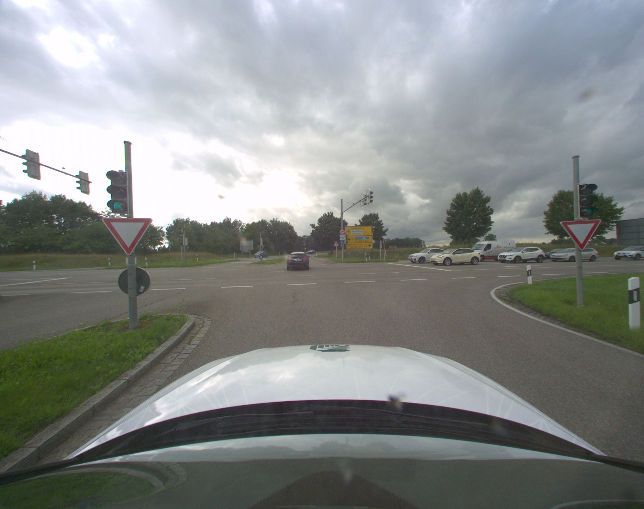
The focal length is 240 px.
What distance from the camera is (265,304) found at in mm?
7338

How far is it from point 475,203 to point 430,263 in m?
22.0

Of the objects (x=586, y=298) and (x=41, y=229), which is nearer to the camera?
(x=586, y=298)

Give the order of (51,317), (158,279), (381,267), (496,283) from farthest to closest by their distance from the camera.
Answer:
(381,267) → (496,283) → (51,317) → (158,279)

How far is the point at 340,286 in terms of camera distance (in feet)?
34.7

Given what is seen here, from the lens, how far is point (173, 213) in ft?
17.2

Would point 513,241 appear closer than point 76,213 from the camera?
Yes

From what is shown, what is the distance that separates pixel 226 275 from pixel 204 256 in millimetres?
11089

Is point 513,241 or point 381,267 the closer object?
point 381,267

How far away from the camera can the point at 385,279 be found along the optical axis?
41.1 ft

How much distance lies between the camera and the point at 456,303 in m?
7.05

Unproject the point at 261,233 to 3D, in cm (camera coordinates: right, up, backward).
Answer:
(-1814, 537, -6689)

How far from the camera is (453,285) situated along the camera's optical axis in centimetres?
1053

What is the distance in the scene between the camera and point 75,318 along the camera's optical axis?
6199 mm

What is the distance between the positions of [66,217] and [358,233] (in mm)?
57907

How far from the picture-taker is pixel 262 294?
9.05 meters

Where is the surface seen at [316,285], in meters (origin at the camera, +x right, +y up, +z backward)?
(-0.43, -1.44, -10.91)

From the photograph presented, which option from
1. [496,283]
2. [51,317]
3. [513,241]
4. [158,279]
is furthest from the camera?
[513,241]

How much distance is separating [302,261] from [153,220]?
1370cm

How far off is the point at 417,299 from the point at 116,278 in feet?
59.1

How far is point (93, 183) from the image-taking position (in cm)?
455

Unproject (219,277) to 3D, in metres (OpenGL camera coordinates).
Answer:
(-6.43, -1.46, -14.52)

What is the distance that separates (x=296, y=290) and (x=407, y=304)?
14.7ft
